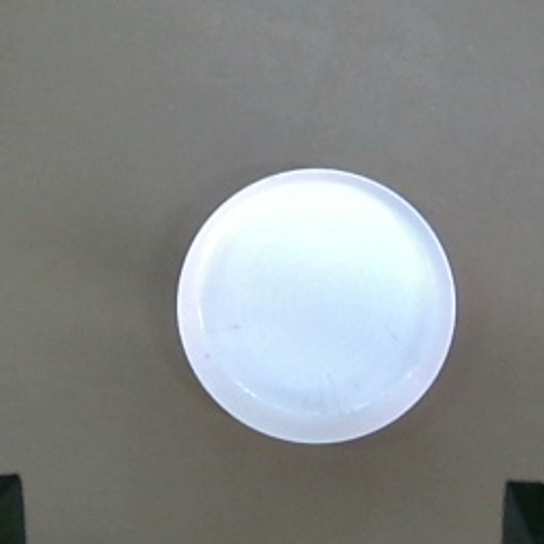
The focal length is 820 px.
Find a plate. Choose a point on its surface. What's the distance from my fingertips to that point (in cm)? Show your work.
Where the fingertips would meet: at (272, 500), depth ≈ 16.4 cm
Plate: at (317, 296), depth ≈ 55.7 cm
Forward = object depth − fingertip depth = 55.7 − 16.4 = 39.3 cm
Right of the fingertips ≈ 0.5 cm
Down from the fingertips ≈ 0.3 cm
Total distance = √(forward² + right² + down²) = √(39.3² + 0.5² + 0.3²) = 39.3 cm
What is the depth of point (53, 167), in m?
0.561
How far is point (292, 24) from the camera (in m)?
0.552
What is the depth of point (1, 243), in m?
0.565
